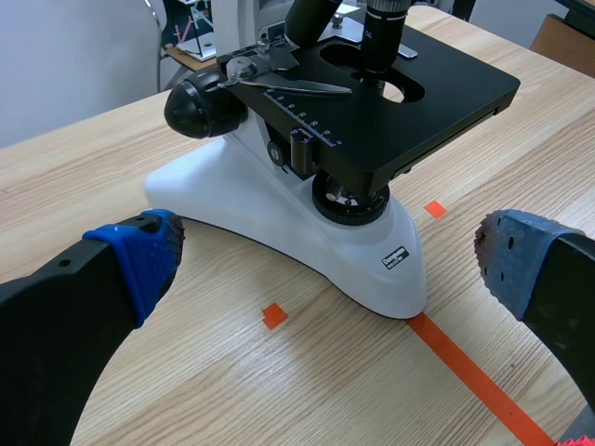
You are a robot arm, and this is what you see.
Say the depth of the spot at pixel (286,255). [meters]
0.363 m
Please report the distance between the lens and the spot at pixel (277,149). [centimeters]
27.0 cm
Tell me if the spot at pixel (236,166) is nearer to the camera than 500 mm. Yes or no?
yes
